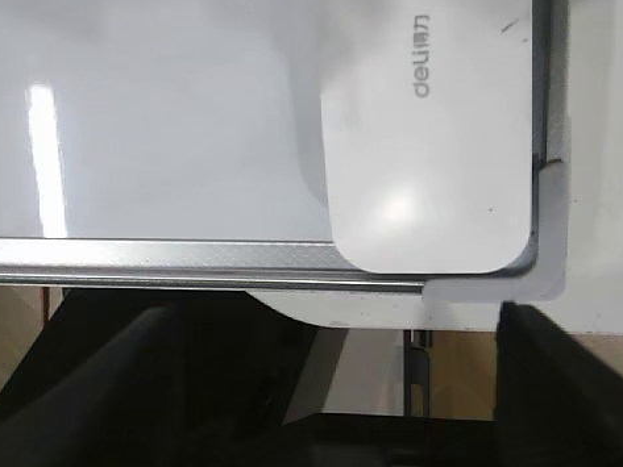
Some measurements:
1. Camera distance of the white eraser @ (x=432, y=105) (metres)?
The white eraser @ (x=432, y=105) sits about 0.182 m away.
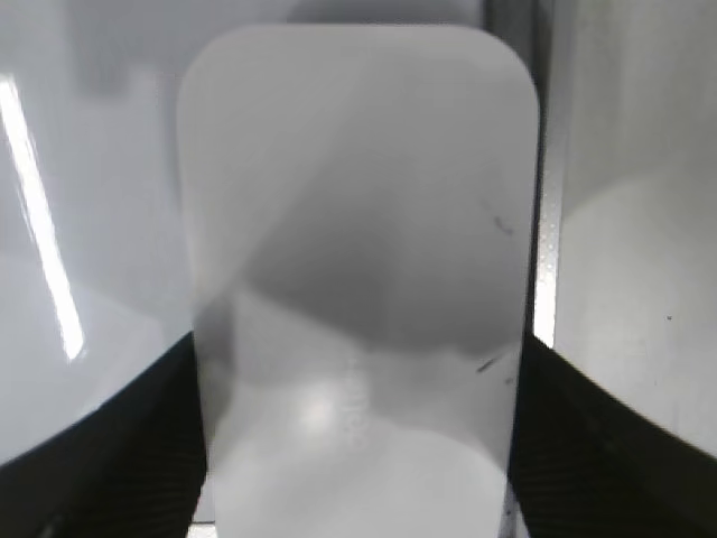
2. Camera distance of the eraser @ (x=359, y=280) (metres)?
The eraser @ (x=359, y=280) sits about 0.099 m away.
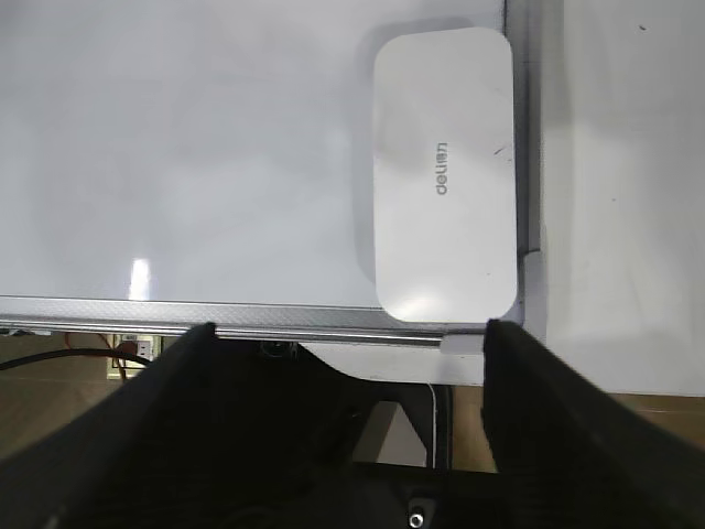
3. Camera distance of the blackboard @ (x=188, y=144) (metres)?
The blackboard @ (x=188, y=144) sits about 0.294 m away.
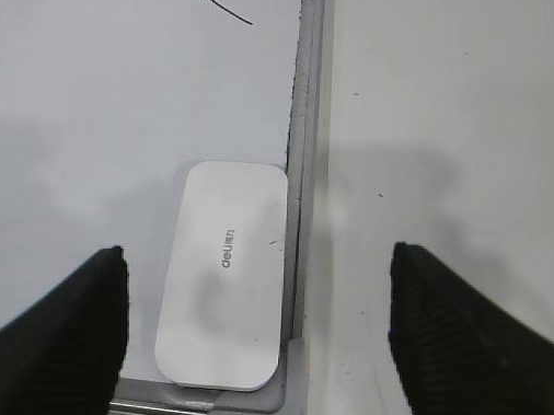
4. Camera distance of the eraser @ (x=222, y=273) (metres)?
The eraser @ (x=222, y=273) sits about 0.280 m away.
